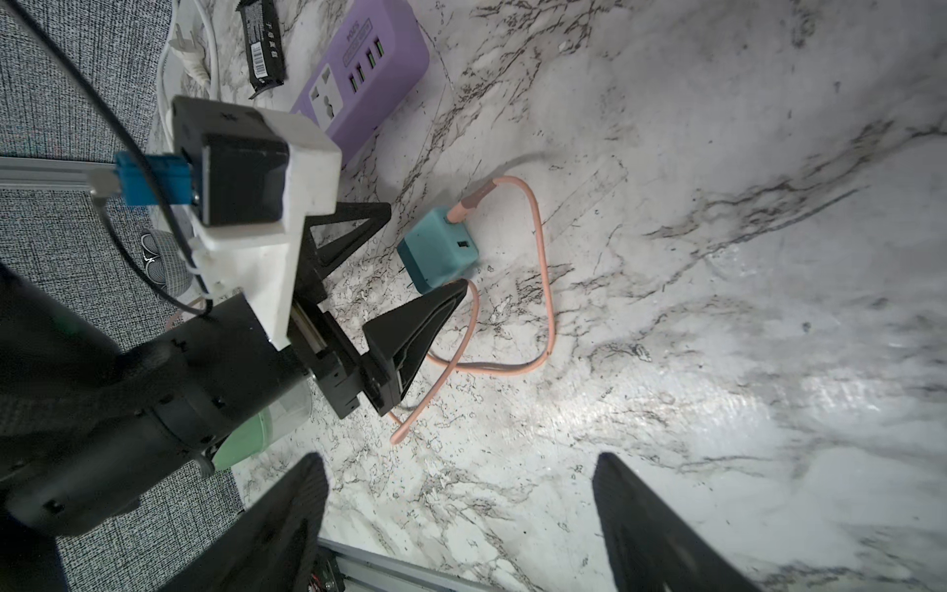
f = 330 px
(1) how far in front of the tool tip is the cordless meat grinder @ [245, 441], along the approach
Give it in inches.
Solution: 8.0 in
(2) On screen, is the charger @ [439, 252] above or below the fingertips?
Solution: above
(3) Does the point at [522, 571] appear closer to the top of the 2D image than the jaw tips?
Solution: no
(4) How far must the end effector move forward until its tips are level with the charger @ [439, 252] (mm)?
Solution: 142 mm
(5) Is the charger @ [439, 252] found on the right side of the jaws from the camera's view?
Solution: no
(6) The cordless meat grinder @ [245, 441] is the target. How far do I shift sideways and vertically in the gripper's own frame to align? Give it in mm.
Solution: left 252 mm; down 231 mm
